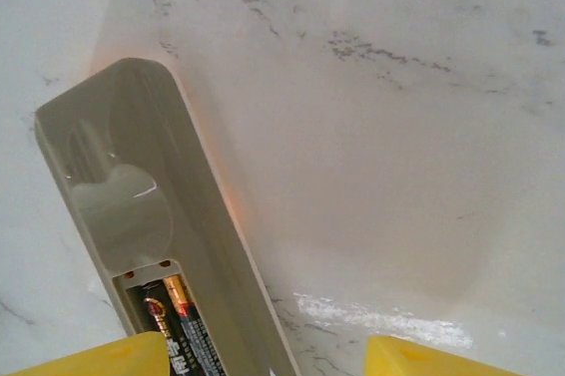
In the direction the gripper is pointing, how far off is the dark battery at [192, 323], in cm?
about 1.7 cm

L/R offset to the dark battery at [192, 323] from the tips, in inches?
0.8 in left

